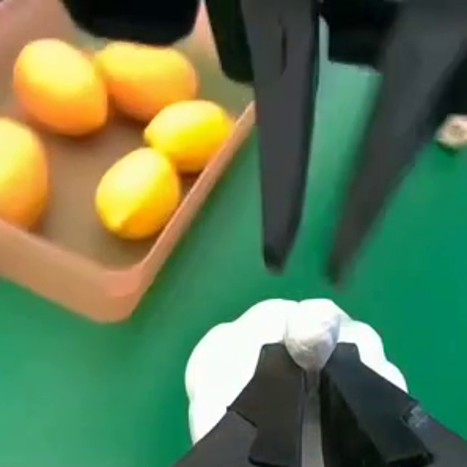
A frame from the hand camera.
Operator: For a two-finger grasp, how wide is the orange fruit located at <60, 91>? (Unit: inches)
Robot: 2.4
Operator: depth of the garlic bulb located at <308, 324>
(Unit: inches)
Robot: 3.9
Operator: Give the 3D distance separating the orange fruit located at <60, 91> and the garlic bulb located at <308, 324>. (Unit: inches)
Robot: 12.8
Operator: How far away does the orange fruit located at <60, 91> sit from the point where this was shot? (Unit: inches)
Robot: 13.8
